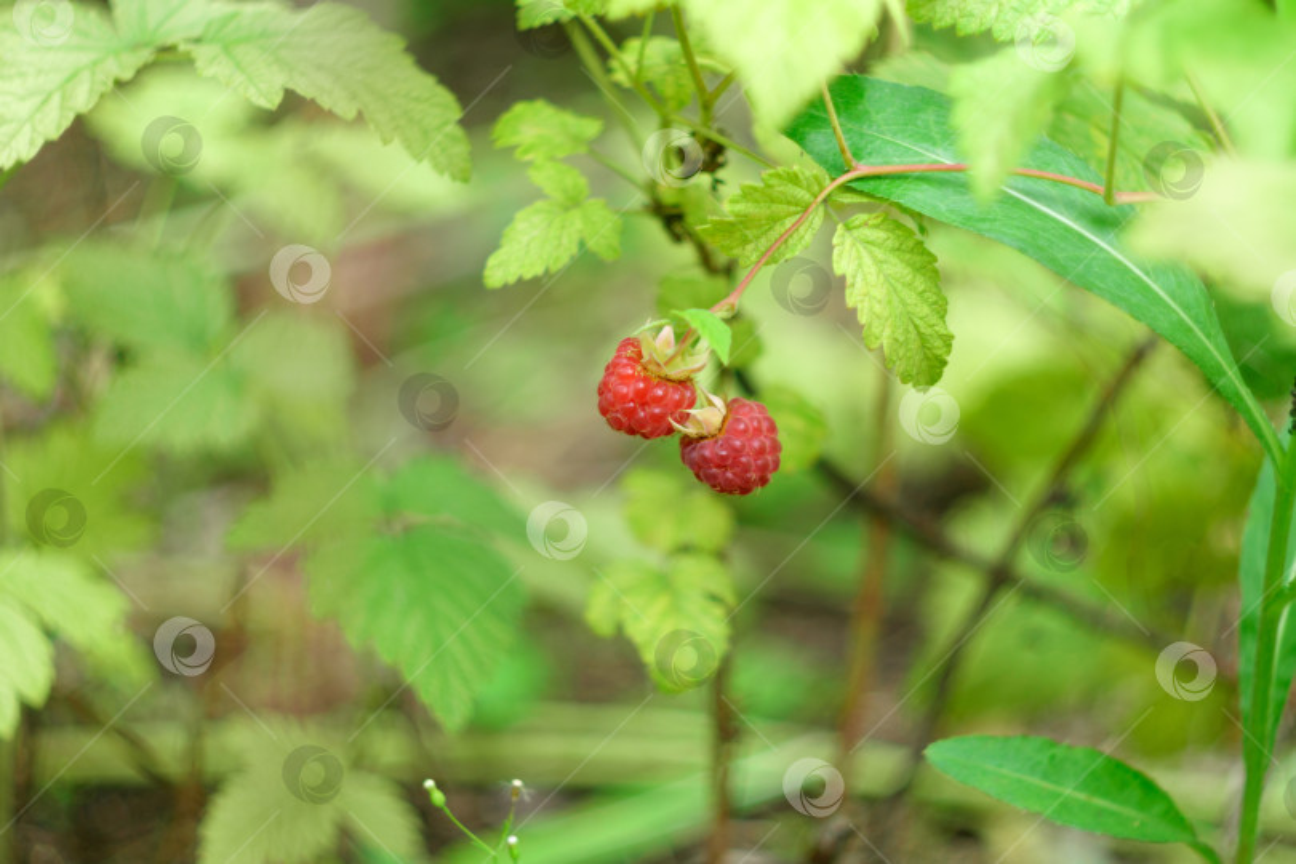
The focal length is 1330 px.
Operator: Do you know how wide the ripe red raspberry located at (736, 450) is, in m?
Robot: Around 0.014 m
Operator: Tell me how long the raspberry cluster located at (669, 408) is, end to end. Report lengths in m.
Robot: Around 0.030 m
